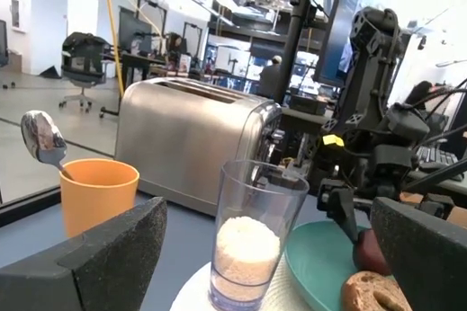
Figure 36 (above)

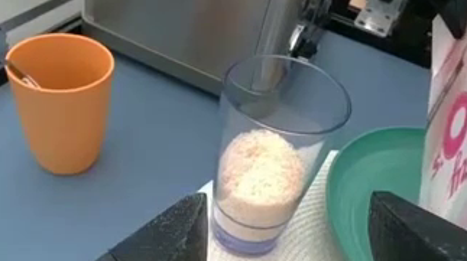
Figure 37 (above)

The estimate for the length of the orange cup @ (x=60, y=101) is 11.9 centimetres.
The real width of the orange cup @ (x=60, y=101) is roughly 6.8 centimetres.
